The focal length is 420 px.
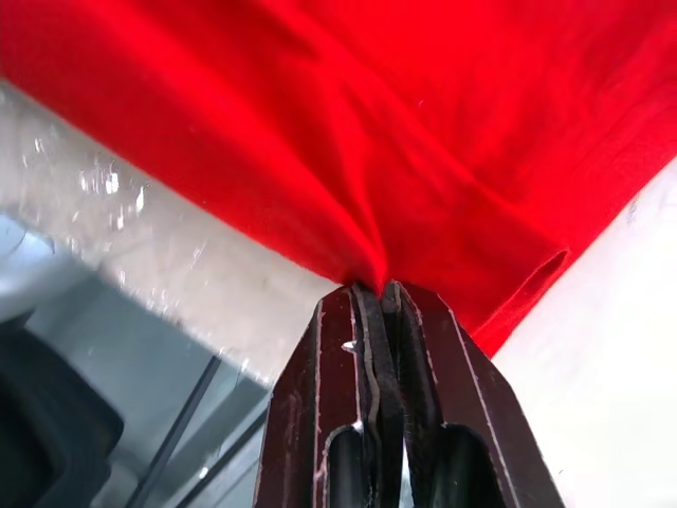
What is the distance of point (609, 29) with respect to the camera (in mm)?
92

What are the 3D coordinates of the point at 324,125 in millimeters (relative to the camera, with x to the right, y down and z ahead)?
(-3, -27, 88)

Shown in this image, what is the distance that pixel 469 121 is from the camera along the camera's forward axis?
0.308ft

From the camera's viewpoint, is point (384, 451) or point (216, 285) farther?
point (216, 285)

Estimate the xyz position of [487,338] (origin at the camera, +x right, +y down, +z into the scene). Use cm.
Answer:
(3.7, 2.2, 10.3)

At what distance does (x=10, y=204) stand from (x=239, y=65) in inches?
2.43

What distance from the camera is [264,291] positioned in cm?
10.0

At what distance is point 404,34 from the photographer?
0.09m

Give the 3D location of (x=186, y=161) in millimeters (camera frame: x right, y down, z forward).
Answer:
(-34, -20, 91)

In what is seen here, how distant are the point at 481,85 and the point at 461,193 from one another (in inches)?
0.98

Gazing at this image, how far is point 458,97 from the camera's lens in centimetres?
9.3

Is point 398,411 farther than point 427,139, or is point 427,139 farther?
point 427,139

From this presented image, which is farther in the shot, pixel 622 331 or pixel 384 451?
pixel 622 331

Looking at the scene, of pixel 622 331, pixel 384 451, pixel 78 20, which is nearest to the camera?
pixel 384 451

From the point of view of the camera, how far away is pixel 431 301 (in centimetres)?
8.3

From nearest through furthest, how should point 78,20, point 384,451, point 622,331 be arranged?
point 384,451 → point 78,20 → point 622,331

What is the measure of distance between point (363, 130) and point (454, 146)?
22 millimetres

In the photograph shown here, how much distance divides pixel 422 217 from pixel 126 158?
0.07m

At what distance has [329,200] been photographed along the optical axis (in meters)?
0.09

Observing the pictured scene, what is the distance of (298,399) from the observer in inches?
2.38

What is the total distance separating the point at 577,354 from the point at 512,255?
1.70 inches

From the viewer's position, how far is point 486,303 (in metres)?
0.10

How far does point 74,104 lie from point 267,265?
5.4cm
